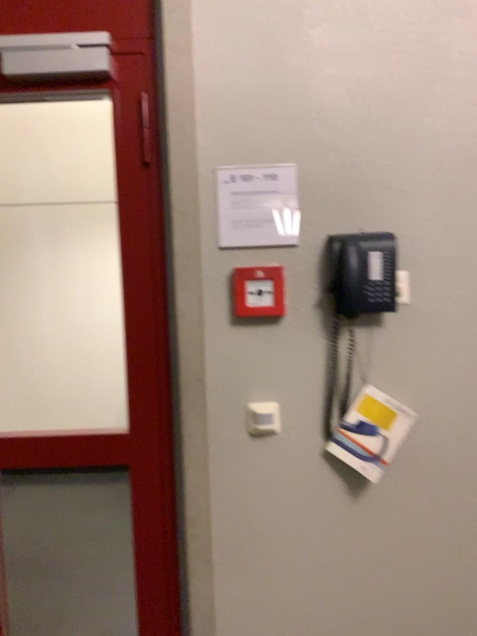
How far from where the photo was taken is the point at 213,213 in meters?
1.43

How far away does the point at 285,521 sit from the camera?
4.90 ft

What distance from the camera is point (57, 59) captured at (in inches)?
55.6

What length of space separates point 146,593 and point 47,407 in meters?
2.97

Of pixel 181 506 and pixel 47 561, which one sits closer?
pixel 181 506

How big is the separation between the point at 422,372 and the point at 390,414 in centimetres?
15

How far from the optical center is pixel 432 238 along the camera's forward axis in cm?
144

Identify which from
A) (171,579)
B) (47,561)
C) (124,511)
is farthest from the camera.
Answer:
(124,511)

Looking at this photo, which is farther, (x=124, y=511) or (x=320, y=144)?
(x=124, y=511)

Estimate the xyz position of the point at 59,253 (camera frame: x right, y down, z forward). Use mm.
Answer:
(-1392, -451, 4180)

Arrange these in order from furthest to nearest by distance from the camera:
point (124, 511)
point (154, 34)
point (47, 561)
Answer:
point (124, 511)
point (47, 561)
point (154, 34)

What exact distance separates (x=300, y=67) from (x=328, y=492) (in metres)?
1.15

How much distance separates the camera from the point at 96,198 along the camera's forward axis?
4152mm

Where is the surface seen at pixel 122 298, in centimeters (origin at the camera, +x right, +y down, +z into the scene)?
(-32, -4, 149)

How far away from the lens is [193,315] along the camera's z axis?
1.44m

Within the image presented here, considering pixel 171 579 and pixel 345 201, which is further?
pixel 171 579

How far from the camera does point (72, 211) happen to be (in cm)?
416

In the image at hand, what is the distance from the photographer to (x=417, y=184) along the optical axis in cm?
143

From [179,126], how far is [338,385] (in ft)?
2.66

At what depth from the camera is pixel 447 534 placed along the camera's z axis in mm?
1504

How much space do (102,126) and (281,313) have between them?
127 inches

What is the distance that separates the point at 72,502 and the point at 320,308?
2886 millimetres

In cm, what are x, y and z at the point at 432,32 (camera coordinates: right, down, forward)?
(51, -73, 140)
